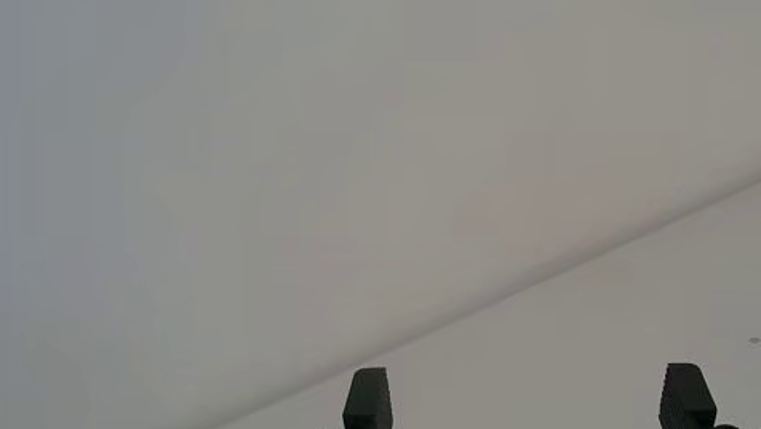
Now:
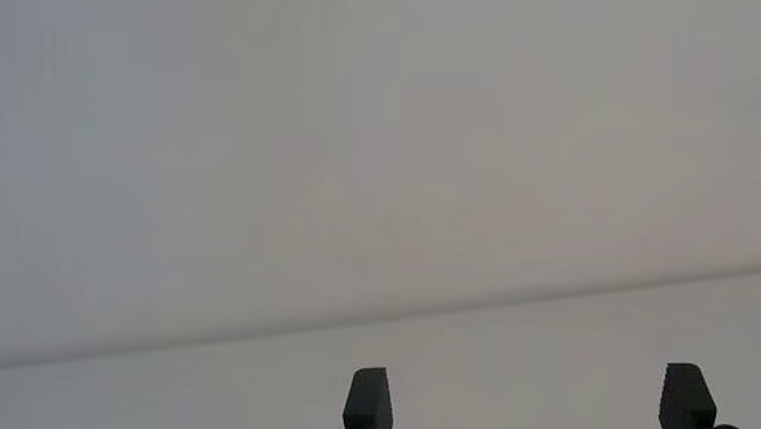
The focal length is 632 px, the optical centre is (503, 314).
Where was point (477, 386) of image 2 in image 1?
[524, 350]
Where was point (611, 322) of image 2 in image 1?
[626, 257]
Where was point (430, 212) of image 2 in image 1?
[415, 193]
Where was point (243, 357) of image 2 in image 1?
[252, 420]
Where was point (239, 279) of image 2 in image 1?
[225, 330]
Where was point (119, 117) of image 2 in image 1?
[54, 160]
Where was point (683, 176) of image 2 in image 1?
[645, 94]
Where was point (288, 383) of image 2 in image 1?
[315, 423]
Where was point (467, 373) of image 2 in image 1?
[508, 344]
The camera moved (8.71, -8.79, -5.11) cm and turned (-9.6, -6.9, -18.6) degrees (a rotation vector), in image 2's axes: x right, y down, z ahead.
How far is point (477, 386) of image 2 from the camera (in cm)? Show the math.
In image 1: (524, 350)
Lens distortion: small
With the camera's turn undone = (524, 350) rotated by (9.6, 6.9, 18.6) degrees = (604, 263)
Disparity in x = 604 - 477 = 127 px
Pixels from centre = 604 - 503 = 101 px
Depth = (focal length · move right - pixels from centre · move ahead) / disparity = (632 · 8.71 - 101 · (-5.11)) / 127 = (5504.72 - (-516.11)) / 127 = 6020.83 / 127 = 47.4 cm
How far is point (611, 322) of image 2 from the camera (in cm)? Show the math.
In image 1: (626, 257)
Lens distortion: small
With the camera's turn undone = (626, 257) rotated by (9.6, 6.9, 18.6) degrees = (741, 204)
Disparity in x = 741 - 611 = 130 px
Pixels from centre = 741 - 503 = 238 px
Depth = (focal length · move right - pixels from centre · move ahead) / disparity = (632 · 8.71 - 238 · (-5.11)) / 130 = (5504.72 - (-1216.18)) / 130 = 6720.9 / 130 = 51.7 cm
